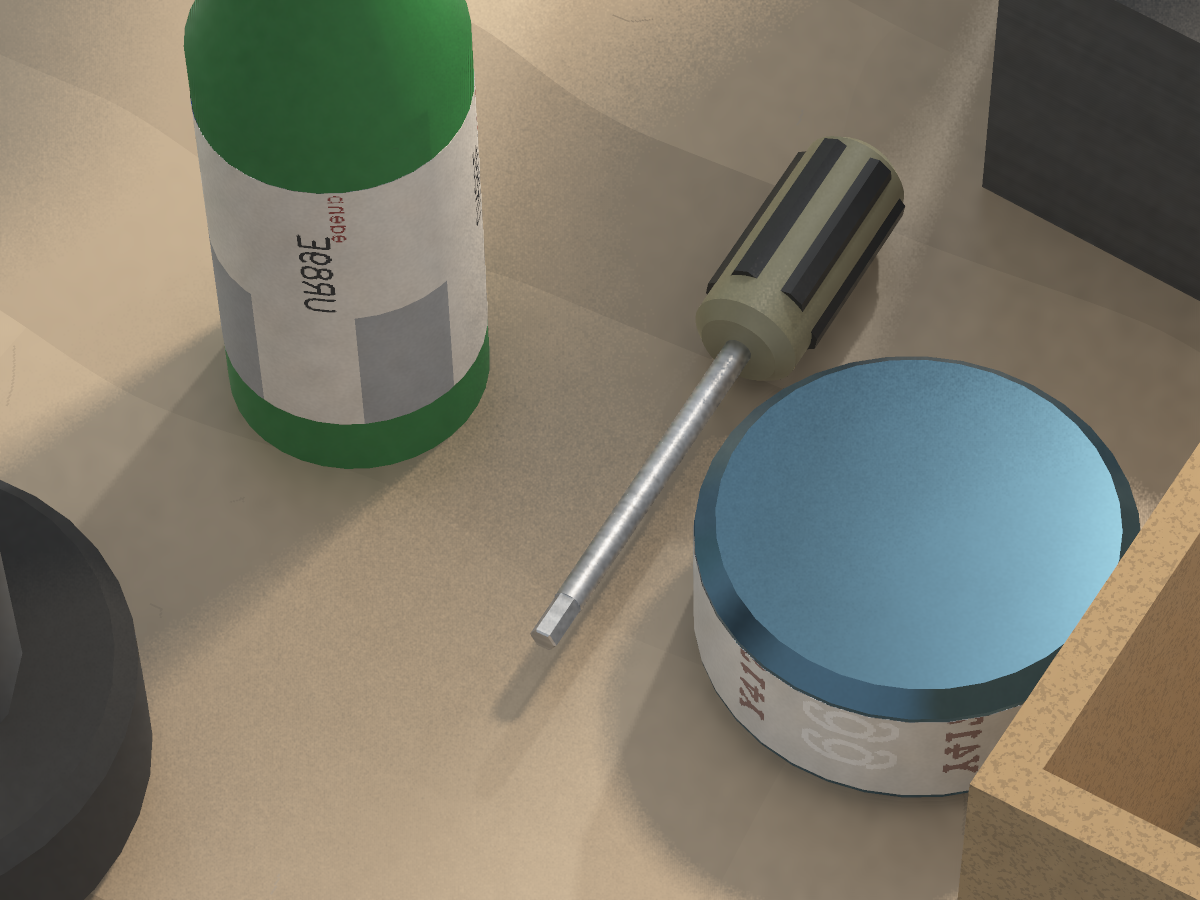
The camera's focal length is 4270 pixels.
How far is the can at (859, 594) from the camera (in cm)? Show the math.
Actual span ≈ 8.7 cm
Edges: (762, 744), (1005, 373)
Span in the image = √((1005 − 762)² + (744 − 373)²) = 443 px
Distance = focal length × actual span / span in the image = 4270 × 8.7 / 443 = 83.9 cm
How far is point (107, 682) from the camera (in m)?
0.788
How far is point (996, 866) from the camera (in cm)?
68.6
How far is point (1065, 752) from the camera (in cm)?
68.3
